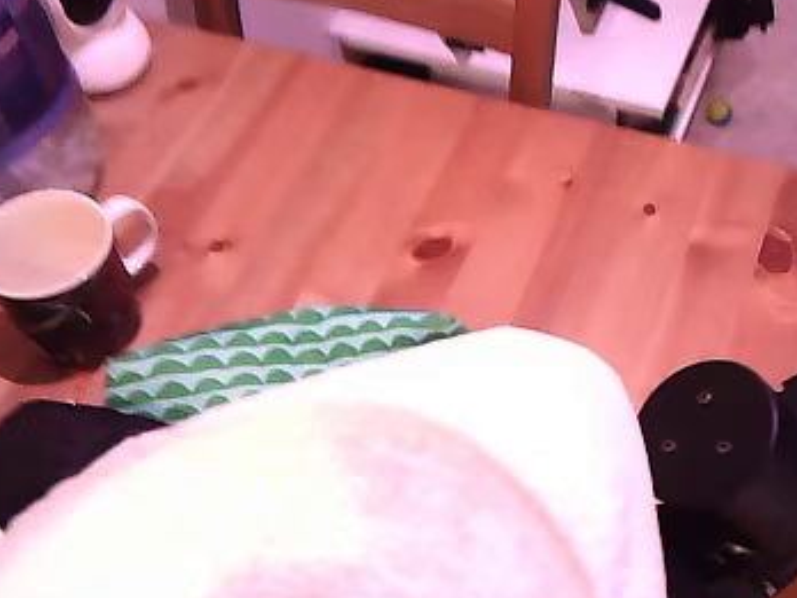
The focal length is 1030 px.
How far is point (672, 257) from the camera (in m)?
0.70
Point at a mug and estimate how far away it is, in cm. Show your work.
Pixel: (46, 255)
Opposite edges: (40, 347), (72, 192)
Span in the image = √((72 - 40)² + (347 - 192)²) = 158 px
Actual span ≈ 9.5 cm
Distance from the camera = focal length · actual span / span in the image = 1030 · 9.5 / 158 = 61.9 cm
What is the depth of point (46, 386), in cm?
64.8
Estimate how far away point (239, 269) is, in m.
0.69
